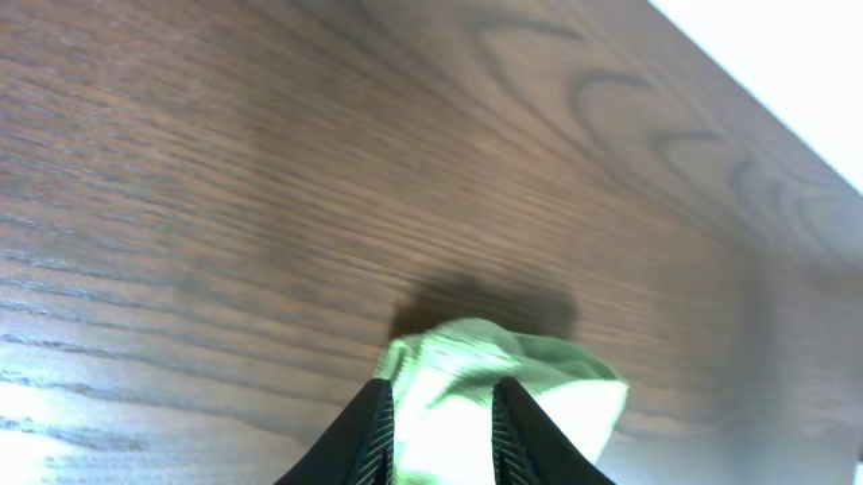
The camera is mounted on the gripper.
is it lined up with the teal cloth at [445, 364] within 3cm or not nope
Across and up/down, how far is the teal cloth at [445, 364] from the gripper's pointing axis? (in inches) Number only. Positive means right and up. (0.2, -2.8)
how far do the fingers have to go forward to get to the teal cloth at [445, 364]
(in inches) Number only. 3.6
